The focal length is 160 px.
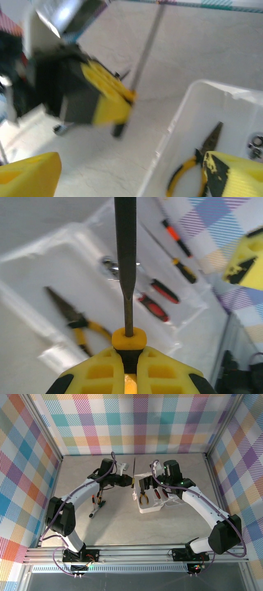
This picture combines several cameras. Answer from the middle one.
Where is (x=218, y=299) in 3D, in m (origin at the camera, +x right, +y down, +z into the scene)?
(0.386, 0.014, 0.690)

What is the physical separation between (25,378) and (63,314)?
0.095m

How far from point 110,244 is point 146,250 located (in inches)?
2.40

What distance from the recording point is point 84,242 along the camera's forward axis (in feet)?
0.894

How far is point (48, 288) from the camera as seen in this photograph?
0.823 feet

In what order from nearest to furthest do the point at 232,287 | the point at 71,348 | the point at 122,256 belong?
the point at 122,256, the point at 71,348, the point at 232,287

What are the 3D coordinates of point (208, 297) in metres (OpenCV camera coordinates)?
(0.291, 0.006, 0.586)

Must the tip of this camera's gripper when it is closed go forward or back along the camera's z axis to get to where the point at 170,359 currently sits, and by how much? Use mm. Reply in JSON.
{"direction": "back", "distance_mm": 19}

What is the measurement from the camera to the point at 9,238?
0.814ft

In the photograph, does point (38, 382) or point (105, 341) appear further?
point (105, 341)

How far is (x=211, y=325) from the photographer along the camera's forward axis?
1.733 feet

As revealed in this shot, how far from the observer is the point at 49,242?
0.212 meters

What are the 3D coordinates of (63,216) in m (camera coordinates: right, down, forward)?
(-0.132, -0.161, 0.323)

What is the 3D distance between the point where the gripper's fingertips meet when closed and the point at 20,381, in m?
0.189

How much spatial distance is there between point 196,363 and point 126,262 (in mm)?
439

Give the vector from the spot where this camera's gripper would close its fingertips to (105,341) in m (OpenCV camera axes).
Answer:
(-0.042, 0.044, 0.190)

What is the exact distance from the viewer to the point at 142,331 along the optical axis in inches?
3.42

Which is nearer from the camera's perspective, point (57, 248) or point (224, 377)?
point (57, 248)

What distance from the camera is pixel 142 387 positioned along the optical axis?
0.054m

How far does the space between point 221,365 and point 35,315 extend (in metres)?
0.514

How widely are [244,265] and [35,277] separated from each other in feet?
0.879

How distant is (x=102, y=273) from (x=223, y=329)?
20.91 inches

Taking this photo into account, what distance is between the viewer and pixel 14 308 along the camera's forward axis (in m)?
0.220

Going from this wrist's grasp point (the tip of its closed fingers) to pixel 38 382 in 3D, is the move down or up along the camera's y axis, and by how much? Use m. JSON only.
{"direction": "down", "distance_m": 0.079}

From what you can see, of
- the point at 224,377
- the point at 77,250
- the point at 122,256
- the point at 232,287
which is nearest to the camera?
the point at 122,256

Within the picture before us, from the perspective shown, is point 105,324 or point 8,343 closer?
point 8,343

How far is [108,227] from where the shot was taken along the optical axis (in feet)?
0.848
